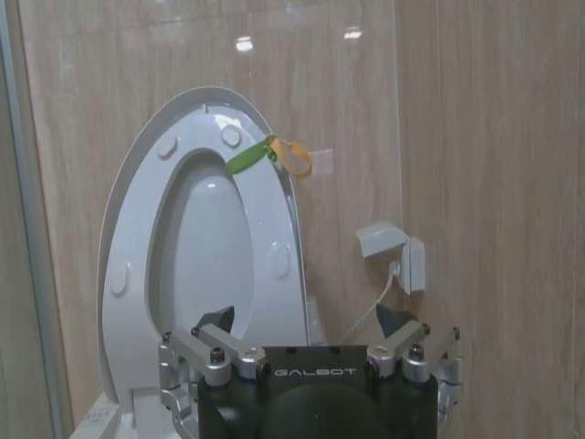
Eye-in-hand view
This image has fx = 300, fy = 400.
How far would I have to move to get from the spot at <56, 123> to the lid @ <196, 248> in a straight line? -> 64.2 cm.
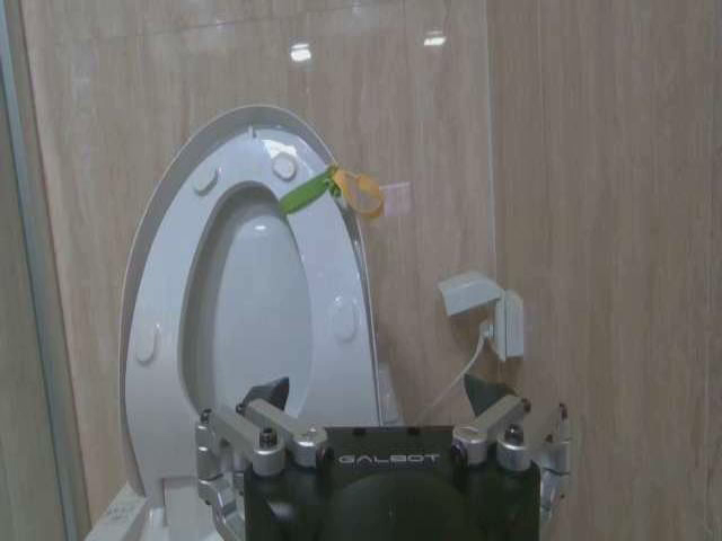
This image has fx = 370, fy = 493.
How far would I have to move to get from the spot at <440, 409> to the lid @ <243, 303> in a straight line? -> 46.7 cm.
